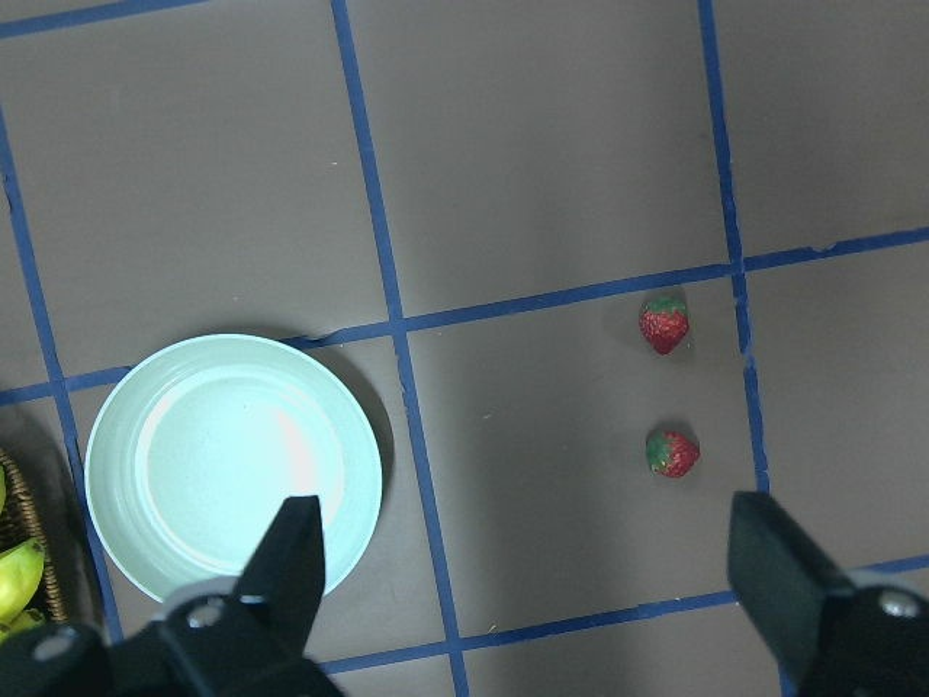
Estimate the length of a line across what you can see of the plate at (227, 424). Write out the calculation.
Actual size ≈ 18.6 cm
Opposite edges: (86, 472), (378, 457)
Size in the image = √((378 - 86)² + (472 - 457)²) = 292 px
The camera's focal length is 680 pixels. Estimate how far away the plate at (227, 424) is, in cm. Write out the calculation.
Distance = focal length × actual size / size in the image = 680 × 18.6 / 292 = 43.3 cm
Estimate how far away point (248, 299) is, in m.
0.45
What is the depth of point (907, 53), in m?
0.45
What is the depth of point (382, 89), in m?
0.44
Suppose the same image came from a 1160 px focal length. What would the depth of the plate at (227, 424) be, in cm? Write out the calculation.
Distance = focal length × actual size / size in the image = 1160 × 18.6 / 292 = 73.9 cm
